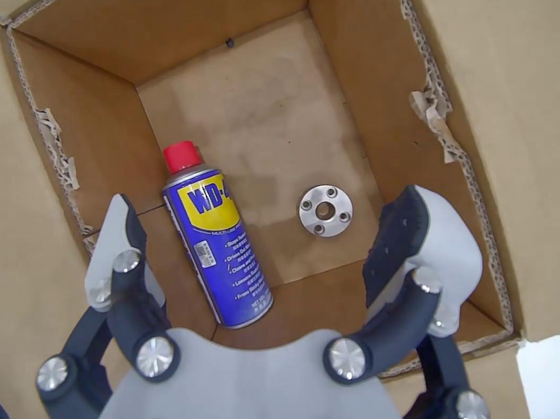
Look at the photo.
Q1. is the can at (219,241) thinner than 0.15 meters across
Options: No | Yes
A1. Yes

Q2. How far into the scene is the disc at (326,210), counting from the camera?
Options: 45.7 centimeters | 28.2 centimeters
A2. 28.2 centimeters

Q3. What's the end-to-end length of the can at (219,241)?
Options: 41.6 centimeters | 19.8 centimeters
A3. 19.8 centimeters

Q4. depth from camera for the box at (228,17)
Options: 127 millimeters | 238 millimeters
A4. 238 millimeters

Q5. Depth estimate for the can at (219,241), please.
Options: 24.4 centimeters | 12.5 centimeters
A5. 24.4 centimeters

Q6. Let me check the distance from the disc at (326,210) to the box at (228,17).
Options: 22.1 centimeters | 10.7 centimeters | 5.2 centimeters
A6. 22.1 centimeters

